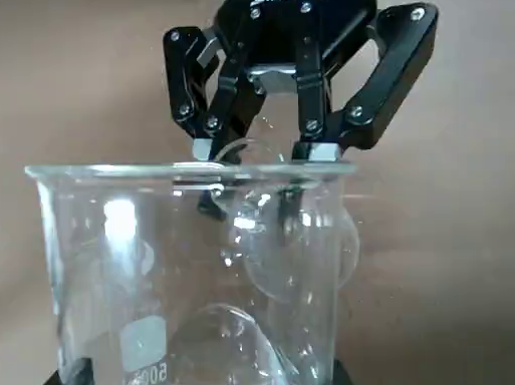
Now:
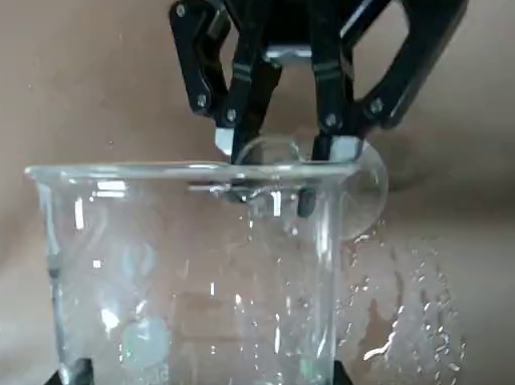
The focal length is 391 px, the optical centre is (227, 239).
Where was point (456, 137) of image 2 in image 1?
[452, 234]
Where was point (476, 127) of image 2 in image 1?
[469, 225]
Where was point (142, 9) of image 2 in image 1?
[157, 111]
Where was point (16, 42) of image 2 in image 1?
[32, 132]
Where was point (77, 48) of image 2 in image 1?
[91, 140]
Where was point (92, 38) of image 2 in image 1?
[107, 132]
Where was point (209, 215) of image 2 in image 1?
[231, 282]
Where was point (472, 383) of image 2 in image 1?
out of view
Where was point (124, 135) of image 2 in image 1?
hidden
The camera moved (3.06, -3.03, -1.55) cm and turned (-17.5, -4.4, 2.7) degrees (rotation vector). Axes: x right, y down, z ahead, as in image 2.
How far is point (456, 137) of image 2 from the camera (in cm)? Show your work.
In image 1: (452, 234)
Lens distortion: small
With the camera's turn undone = (452, 234) rotated by (17.5, 4.4, -2.7) degrees = (506, 94)
Parallax in x = 506 − 456 = 50 px
Pixels from centre = 506 − 227 = 279 px
Depth = (focal length × move right − pixels from centre × move ahead) / parallax = (391 × 3.06 − 279 × (-1.55)) / 50 = (1196.46 − (-432.45)) / 50 = 1628.91 / 50 = 32.6 cm
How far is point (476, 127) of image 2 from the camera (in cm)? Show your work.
In image 1: (469, 225)
Lens distortion: small
With the camera's turn undone = (469, 225) rotated by (17.5, 4.4, -2.7) degrees = (527, 82)
Parallax in x = 527 − 476 = 51 px
Pixels from centre = 527 − 227 = 300 px
Depth = (focal length × move right − pixels from centre × move ahead) / parallax = (391 × 3.06 − 300 × (-1.55)) / 51 = (1196.46 − (-465)) / 51 = 1661.46 / 51 = 32.6 cm
